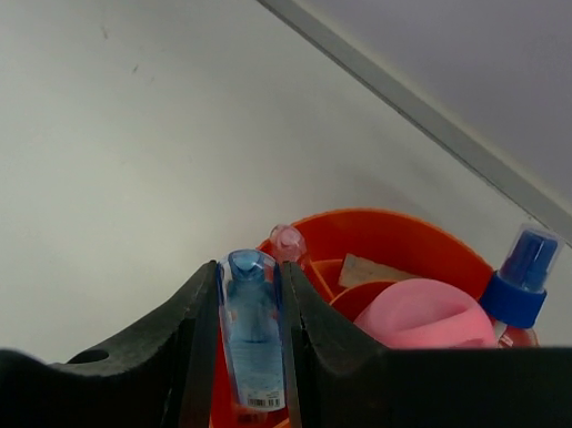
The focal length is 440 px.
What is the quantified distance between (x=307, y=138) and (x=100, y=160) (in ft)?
0.53

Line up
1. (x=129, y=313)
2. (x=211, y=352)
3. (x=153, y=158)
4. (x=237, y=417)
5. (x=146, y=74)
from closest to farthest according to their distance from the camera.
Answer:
(x=211, y=352) → (x=237, y=417) → (x=129, y=313) → (x=153, y=158) → (x=146, y=74)

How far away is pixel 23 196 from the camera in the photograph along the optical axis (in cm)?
31.2

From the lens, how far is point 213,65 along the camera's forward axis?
14.91 inches

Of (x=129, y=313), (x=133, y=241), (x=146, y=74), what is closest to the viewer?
(x=129, y=313)

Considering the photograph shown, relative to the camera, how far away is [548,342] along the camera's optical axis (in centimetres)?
29.3

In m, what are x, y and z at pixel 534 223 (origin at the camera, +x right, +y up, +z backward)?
(0.185, -0.007, -0.334)

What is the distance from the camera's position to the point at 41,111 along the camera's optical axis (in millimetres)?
347

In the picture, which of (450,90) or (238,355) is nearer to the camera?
(238,355)

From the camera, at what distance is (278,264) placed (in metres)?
0.15

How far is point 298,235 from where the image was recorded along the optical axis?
19.2cm

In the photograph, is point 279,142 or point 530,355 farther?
point 279,142

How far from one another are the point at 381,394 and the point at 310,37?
1.355ft

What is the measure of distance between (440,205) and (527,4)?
14.0cm

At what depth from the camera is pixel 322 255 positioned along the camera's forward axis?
23.3 cm

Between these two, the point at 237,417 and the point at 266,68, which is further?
the point at 266,68

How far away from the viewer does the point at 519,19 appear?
0.935 ft

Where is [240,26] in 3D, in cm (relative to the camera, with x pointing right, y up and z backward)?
(-4.2, 17.3, -40.2)

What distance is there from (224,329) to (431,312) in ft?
0.23

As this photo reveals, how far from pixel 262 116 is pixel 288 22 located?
4.75 inches

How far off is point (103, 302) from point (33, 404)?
0.878 ft

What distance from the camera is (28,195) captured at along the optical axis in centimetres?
31.3

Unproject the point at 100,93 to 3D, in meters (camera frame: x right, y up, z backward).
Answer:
(-0.155, 0.100, -0.358)
